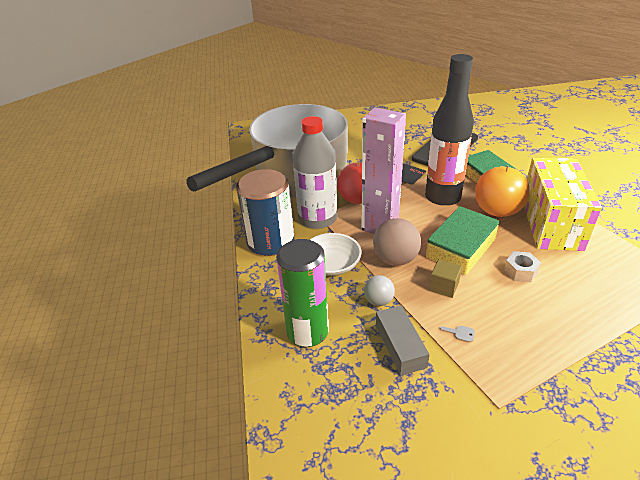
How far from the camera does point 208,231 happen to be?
226.8 cm

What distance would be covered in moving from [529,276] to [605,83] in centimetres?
75.1

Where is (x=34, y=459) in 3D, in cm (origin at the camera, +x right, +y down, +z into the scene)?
(-84.3, 64.8, 146.2)

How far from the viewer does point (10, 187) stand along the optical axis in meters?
2.64

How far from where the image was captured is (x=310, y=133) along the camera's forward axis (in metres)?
0.69

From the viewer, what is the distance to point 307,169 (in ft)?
2.34

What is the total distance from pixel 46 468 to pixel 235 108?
7.897 ft

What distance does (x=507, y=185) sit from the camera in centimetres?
73.3

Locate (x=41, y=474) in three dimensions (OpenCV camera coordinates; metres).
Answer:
(-0.802, 0.676, 1.426)

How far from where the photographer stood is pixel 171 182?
8.553 feet

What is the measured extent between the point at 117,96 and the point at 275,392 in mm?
3487

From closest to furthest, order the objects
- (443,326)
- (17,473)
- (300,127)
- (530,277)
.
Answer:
(443,326) → (530,277) → (300,127) → (17,473)

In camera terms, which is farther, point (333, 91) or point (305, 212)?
point (333, 91)

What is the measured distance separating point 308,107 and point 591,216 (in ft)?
1.67

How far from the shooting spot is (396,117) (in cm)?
64.8

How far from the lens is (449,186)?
31.02 inches

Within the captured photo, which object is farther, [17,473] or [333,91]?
[333,91]
